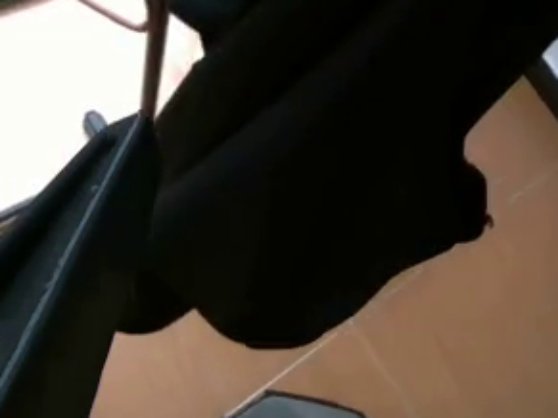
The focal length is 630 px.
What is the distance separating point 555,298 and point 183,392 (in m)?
0.894

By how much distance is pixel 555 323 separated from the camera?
1459 mm

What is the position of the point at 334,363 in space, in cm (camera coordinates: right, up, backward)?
(11.8, -32.1, -133.5)

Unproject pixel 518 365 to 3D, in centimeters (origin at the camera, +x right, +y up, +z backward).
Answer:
(54.4, -35.5, -140.1)

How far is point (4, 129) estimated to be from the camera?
1.349 m

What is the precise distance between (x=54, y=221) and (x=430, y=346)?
1.315 m

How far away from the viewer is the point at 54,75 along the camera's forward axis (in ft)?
4.625

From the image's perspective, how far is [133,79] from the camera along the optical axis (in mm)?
1453

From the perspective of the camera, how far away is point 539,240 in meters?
1.553

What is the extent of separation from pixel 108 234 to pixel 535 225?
1.565 m

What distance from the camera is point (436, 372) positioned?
4.465ft

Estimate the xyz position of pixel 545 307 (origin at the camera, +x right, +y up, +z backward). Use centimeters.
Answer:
(64.4, -23.9, -147.4)

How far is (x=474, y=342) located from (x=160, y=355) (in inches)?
27.04

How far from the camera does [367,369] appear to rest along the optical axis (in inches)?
52.81

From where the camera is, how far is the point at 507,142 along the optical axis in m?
1.681

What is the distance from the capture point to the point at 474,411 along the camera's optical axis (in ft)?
4.399
